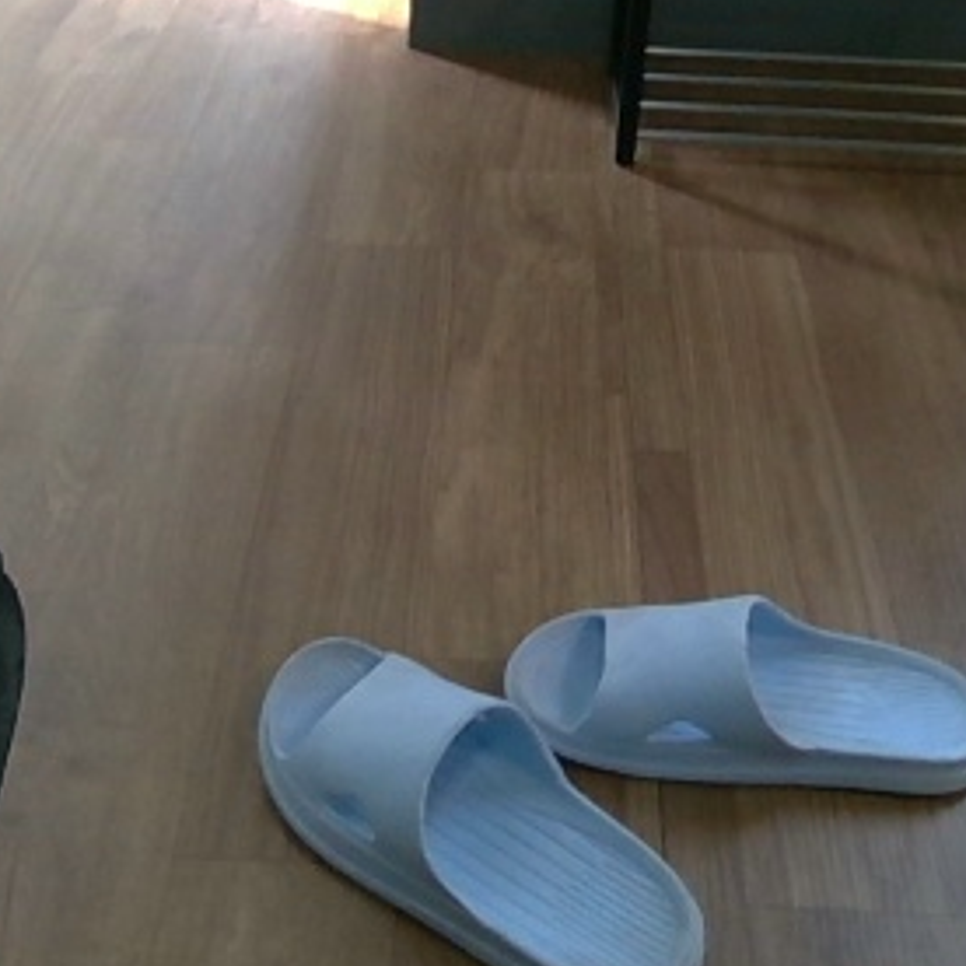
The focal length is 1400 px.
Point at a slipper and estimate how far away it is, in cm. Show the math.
Pixel: (407, 778)
Edges: (267, 690), (697, 961)
Apparent size = √((697 − 267)² + (961 − 690)²) = 508 px
Real size ≈ 23.2 cm
Depth = focal length × real size / apparent size = 1400 × 23.2 / 508 = 63.9 cm
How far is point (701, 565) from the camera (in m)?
0.808
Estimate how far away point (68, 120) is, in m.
1.286
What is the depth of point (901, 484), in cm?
86.9
